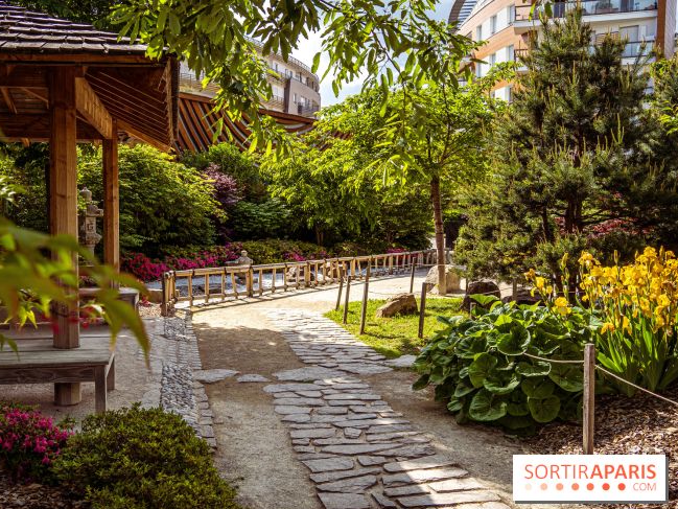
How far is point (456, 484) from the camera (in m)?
4.24
